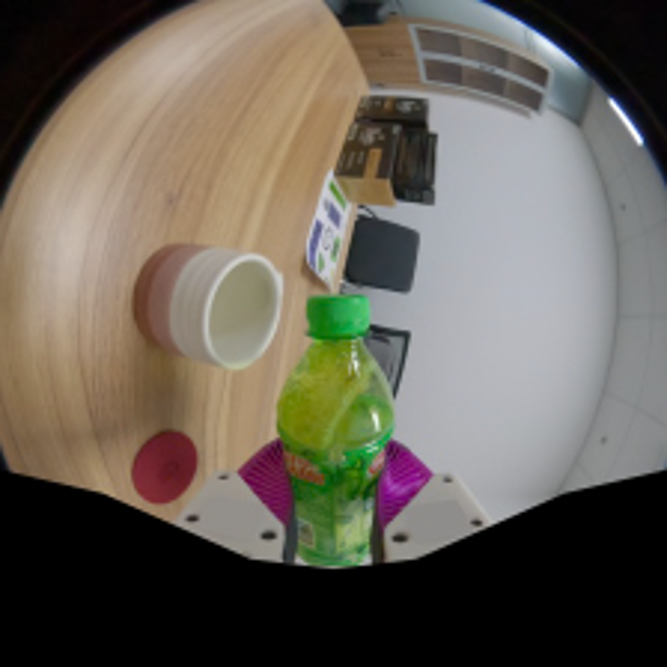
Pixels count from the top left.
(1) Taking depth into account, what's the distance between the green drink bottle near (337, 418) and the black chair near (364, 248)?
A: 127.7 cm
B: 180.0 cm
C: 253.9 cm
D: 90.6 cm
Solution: A
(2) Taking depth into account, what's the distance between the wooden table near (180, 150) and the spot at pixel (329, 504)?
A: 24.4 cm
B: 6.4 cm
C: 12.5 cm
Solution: A
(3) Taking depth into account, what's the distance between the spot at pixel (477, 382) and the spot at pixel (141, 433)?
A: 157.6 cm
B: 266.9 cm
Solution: A
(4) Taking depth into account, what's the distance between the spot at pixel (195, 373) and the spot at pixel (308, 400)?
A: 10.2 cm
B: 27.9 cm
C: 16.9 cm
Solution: C
